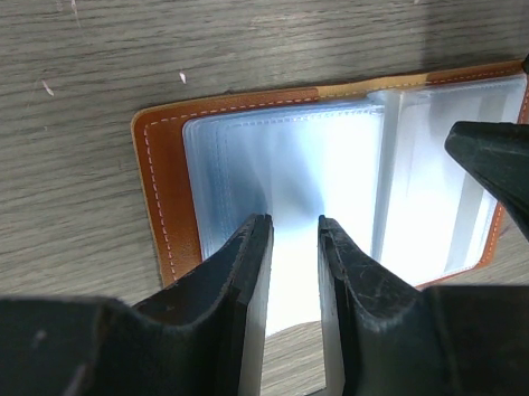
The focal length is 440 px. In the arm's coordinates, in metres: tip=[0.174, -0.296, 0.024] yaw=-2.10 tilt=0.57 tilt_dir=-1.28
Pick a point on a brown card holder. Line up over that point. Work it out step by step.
Brown card holder: pixel (157, 126)
Where the gripper would land: (284, 219)
Offset right in the picture ≈ -0.038 m
Offset up in the picture ≈ 0.039 m
Picture right, in the arm's axes = (cos(yaw), sin(yaw)) = (cos(-2.10), sin(-2.10)) = (-0.505, -0.863)
Picture up, in the arm's axes = (-sin(yaw), cos(yaw)) = (0.863, -0.505)
Move = offset right × picture right + offset up × picture up = -0.038 × (-0.505, -0.863) + 0.039 × (0.863, -0.505) = (0.053, 0.013) m
Target = tip + move = (0.174, -0.296) + (0.053, 0.013) = (0.227, -0.283) m
Length of the move = √(0.053² + 0.013²) = 0.055 m
Lined up already (within 0.02 m)? 0.055 ≥ 0.02, so no
